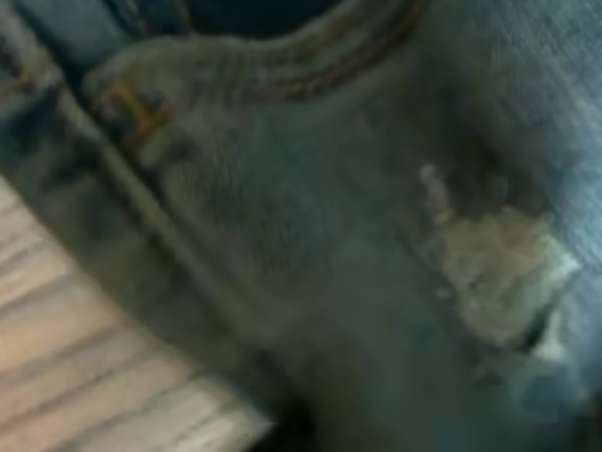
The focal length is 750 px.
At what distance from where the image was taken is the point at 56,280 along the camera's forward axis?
0.14 meters

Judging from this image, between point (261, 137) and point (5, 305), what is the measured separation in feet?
0.20

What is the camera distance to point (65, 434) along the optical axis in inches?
6.03

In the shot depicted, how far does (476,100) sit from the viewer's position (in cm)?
10.2

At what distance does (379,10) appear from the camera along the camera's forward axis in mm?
105

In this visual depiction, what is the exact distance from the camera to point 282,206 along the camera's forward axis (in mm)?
107

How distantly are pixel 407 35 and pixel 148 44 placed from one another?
3.7 centimetres

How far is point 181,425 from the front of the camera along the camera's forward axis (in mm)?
155

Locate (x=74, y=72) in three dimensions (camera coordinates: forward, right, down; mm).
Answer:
(116, -32, -22)

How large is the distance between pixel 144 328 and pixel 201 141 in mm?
49

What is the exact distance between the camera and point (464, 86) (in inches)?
4.04

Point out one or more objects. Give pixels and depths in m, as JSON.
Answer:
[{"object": "small frayed white fleck", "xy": [494, 270], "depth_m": 0.102}]

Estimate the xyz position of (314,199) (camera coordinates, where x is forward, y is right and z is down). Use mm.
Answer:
(107, 2, -4)

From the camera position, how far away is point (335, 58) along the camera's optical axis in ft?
0.35
